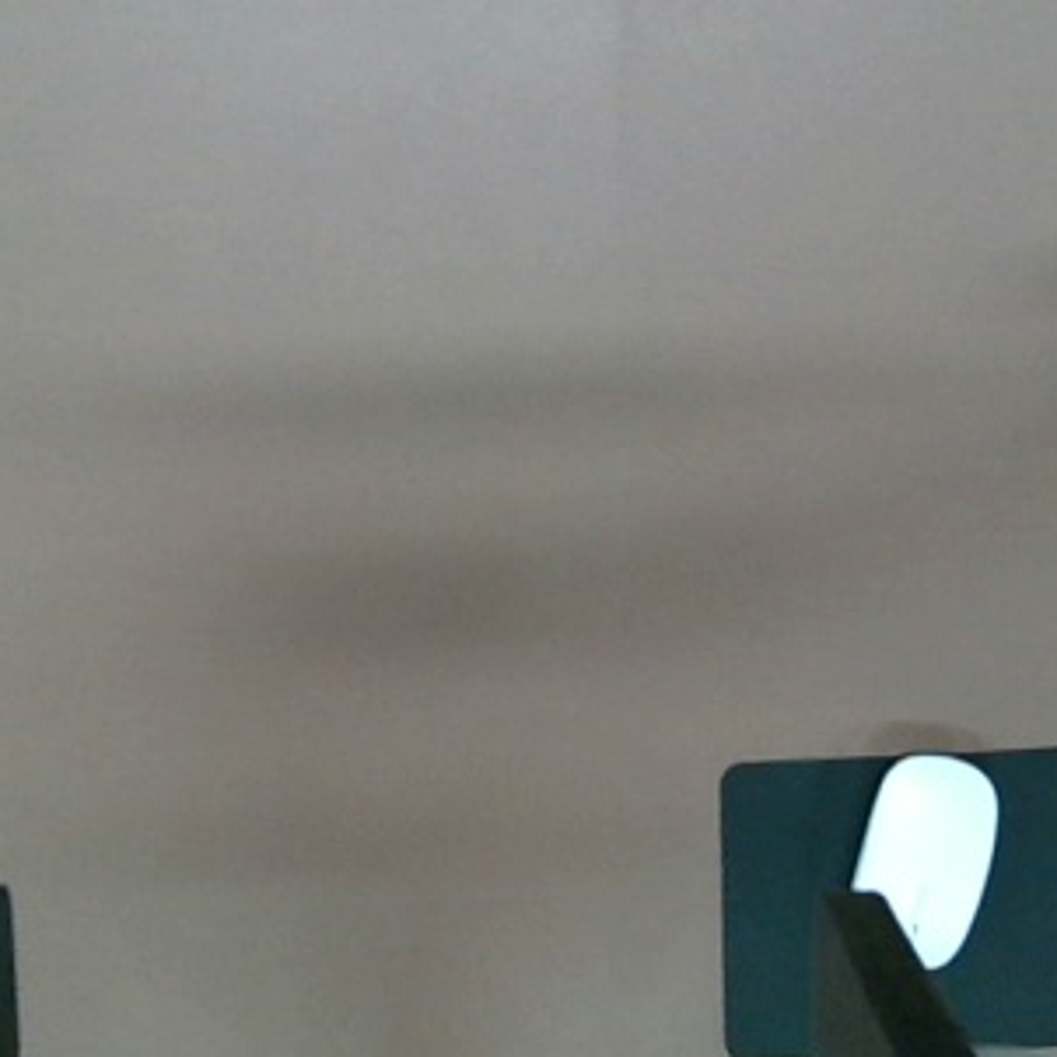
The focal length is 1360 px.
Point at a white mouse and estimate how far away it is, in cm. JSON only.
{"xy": [929, 838], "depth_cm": 63.0}
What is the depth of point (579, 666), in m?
0.626
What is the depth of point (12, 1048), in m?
0.151
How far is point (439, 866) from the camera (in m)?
0.648
